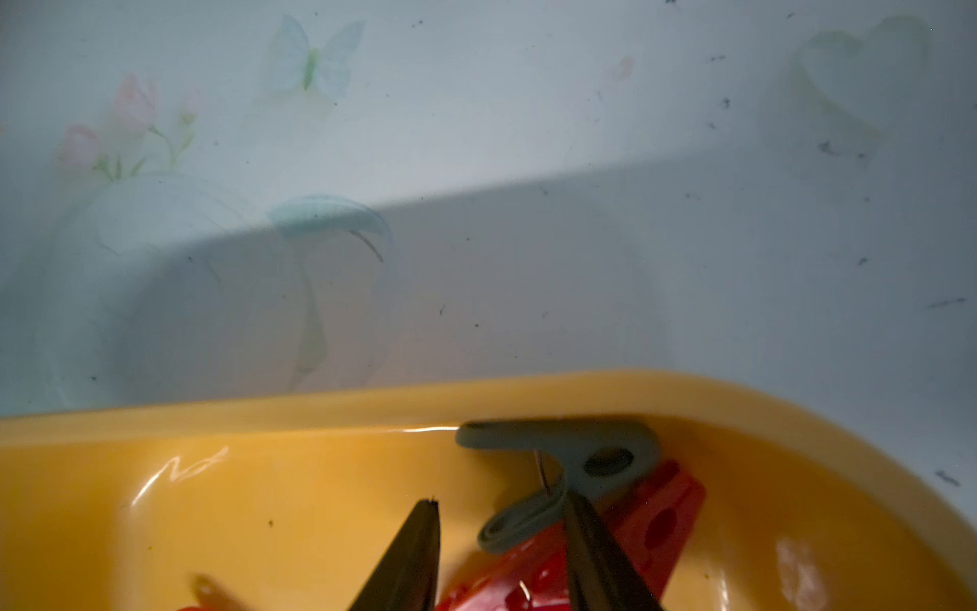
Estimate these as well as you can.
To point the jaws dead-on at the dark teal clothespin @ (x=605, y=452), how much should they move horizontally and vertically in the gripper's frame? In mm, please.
right by 32 millimetres, up by 11 millimetres
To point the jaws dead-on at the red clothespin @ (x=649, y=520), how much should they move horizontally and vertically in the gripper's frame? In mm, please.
right by 42 millimetres, down by 1 millimetre
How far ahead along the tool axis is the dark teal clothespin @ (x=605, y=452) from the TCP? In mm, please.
10 millimetres
